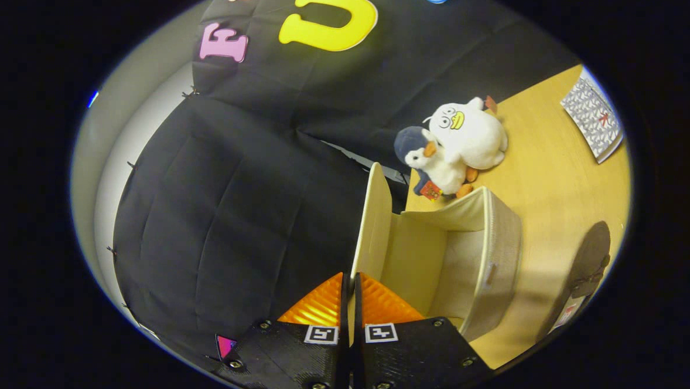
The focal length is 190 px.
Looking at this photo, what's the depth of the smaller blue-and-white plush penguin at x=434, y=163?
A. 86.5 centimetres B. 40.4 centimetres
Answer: B. 40.4 centimetres
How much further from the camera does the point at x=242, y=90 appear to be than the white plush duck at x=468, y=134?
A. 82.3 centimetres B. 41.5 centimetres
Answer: B. 41.5 centimetres
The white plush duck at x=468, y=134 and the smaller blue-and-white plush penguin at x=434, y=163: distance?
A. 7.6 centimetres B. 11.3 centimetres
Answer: B. 11.3 centimetres
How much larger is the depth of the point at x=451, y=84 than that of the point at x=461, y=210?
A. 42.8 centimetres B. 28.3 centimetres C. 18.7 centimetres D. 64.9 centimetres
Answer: C. 18.7 centimetres
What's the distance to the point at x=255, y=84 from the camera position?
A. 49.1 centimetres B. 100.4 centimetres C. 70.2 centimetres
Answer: C. 70.2 centimetres
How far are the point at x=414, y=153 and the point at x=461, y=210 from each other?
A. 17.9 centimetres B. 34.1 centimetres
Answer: A. 17.9 centimetres
